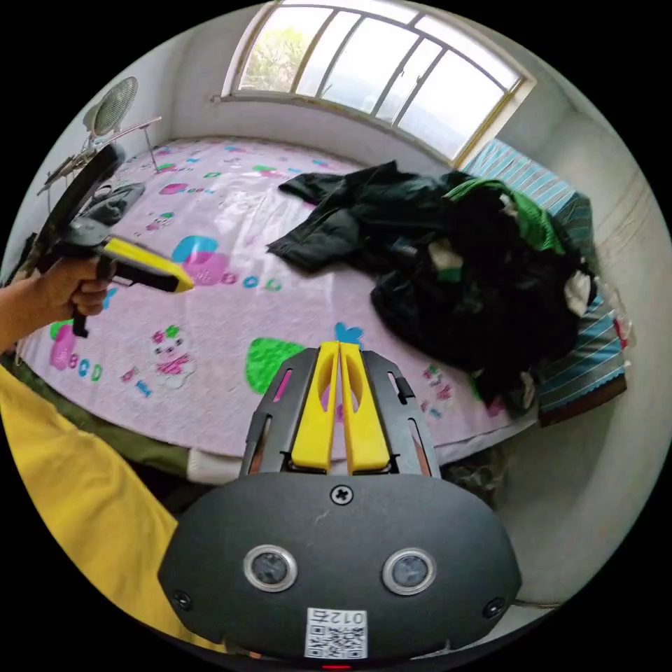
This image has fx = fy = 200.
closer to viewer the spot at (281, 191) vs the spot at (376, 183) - the spot at (376, 183)
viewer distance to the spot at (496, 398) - 71 cm
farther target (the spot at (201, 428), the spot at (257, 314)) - the spot at (257, 314)
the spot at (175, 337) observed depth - 40 cm
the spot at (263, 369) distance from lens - 44 cm
